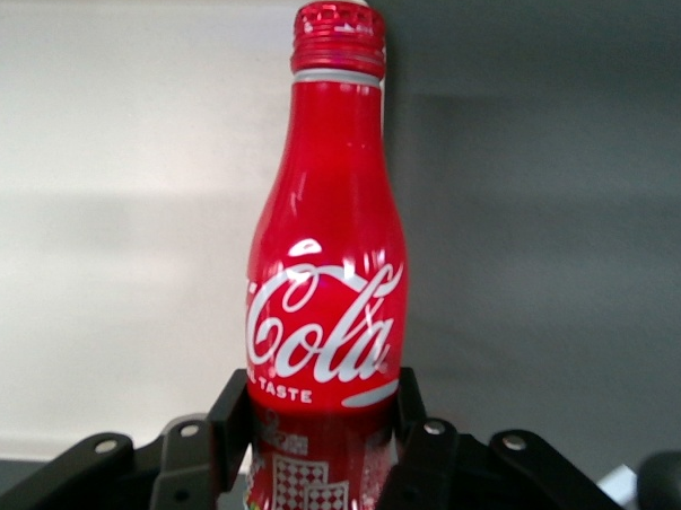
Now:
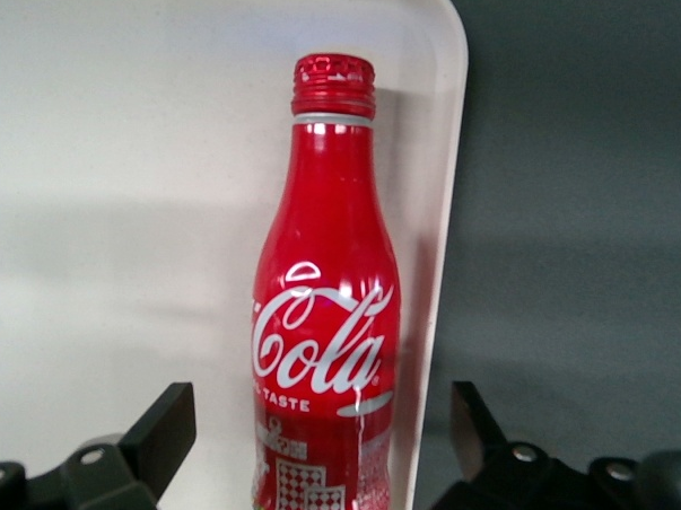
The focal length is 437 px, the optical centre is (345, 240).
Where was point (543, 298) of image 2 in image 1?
[464, 230]
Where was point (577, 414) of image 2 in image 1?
[497, 319]
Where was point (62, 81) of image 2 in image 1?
[79, 88]
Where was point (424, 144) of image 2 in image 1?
hidden
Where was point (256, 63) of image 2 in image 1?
[226, 63]
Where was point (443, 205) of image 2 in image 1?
hidden
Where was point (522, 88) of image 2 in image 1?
[434, 66]
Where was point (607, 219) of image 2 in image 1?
[509, 165]
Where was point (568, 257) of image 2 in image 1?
[481, 197]
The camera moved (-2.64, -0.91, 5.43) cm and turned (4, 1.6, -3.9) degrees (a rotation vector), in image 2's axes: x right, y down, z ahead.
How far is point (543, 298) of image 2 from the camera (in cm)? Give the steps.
Match in image 1: (464, 230)
Lens distortion: small
With the camera's turn undone = (464, 230) rotated by (-4, -1.6, 3.9) degrees = (451, 268)
Shift in x = 451 - 543 = -92 px
Pixels from centre = 451 - 345 = 106 px
Depth = (focal length * move right - pixels from centre * move ahead) / shift = (437 * (-2.64) - 106 * 5.43) / (-92) = (-1153.68 - 575.58) / (-92) = -1729.26 / (-92) = 18.8 cm
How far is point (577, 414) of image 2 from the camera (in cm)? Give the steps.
Match in image 1: (497, 319)
Lens distortion: small
With the camera's turn undone = (497, 319) rotated by (-4, -1.6, 3.9) degrees = (479, 360)
Shift in x = 479 - 577 = -98 px
Pixels from centre = 479 - 345 = 134 px
Depth = (focal length * move right - pixels from centre * move ahead) / shift = (437 * (-2.64) - 134 * 5.43) / (-98) = (-1153.68 - 727.62) / (-98) = -1881.3 / (-98) = 19.2 cm
